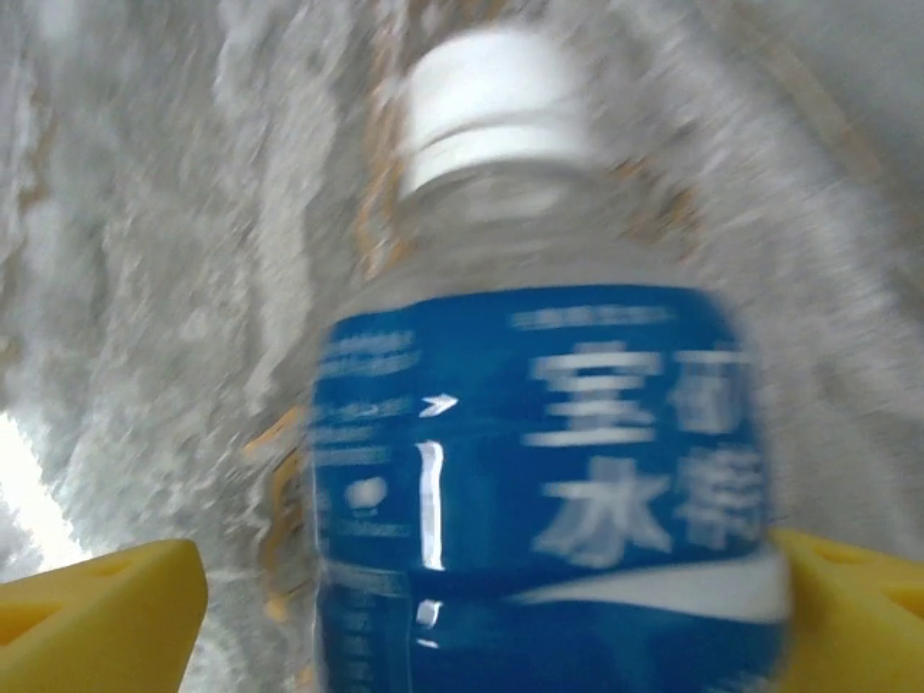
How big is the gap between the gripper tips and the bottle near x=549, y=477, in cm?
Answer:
Estimated at 4.2cm.
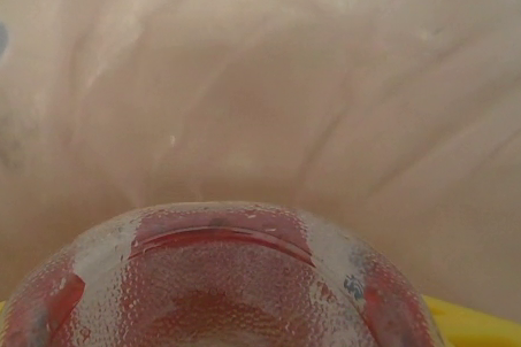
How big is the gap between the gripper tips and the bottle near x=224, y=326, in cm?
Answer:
Estimated at 2.9cm.
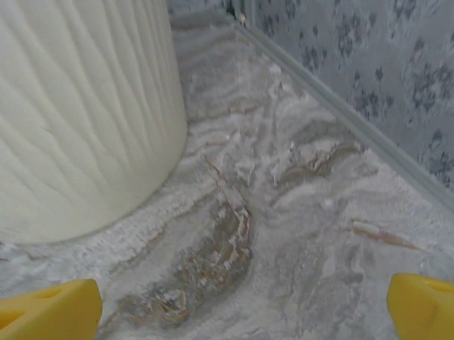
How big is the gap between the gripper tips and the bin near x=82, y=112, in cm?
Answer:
Estimated at 13.5cm.
